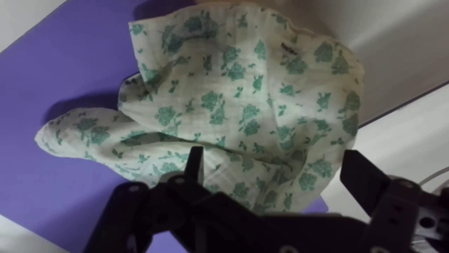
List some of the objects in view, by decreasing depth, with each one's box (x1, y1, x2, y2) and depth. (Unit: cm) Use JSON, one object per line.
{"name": "white floral cloth", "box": [35, 3, 363, 213], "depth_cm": 19.3}
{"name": "purple mat", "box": [0, 0, 193, 252], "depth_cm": 18.5}

